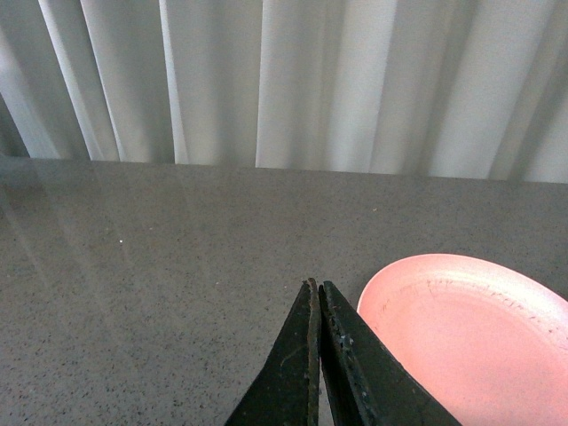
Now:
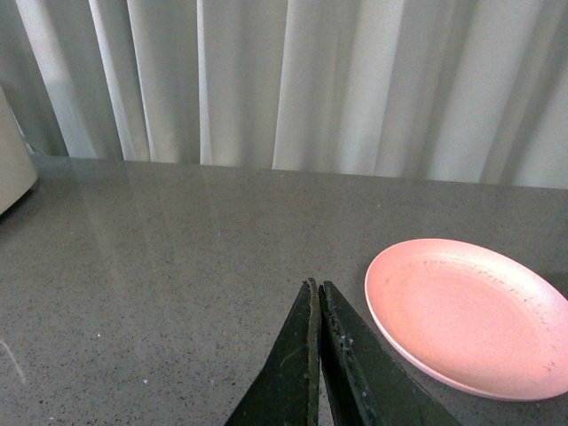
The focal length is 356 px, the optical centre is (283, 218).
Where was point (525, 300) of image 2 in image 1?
[550, 331]
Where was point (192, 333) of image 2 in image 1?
[145, 384]
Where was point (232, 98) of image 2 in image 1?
[205, 89]
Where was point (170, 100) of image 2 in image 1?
[137, 92]
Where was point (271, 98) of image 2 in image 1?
[250, 87]
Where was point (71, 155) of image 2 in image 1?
[31, 155]
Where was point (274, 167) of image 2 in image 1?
[257, 164]
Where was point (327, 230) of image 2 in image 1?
[314, 241]
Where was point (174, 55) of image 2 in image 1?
[137, 39]
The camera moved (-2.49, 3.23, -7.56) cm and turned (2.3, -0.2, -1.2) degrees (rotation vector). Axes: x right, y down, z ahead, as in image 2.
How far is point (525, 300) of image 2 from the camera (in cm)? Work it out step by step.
In image 1: (550, 331)
Lens distortion: small
Corrected for the turn = (550, 331) rotated by (-2.3, 0.2, 1.2) degrees = (553, 353)
Parallax in y = 353 − 300 = 53 px
Pixels from centre = 353 − 218 = 135 px
Depth = (focal length × move down − pixels from centre × move ahead) ÷ parallax = (356 × 3.23 − 135 × (-7.56)) ÷ 53 = (1149.88 − (-1020.6)) ÷ 53 = 2170.48 ÷ 53 = 41.0 cm
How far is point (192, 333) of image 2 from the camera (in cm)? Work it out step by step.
In image 1: (145, 384)
Lens distortion: small
Corrected for the turn = (145, 384) rotated by (-2.3, 0.2, 1.2) degrees = (140, 398)
Parallax in y = 398 − 333 = 65 px
Pixels from centre = 398 − 218 = 180 px
Depth = (focal length × move down − pixels from centre × move ahead) ÷ parallax = (356 × 3.23 − 180 × (-7.56)) ÷ 65 = (1149.88 − (-1360.8)) ÷ 65 = 2510.68 ÷ 65 = 38.6 cm
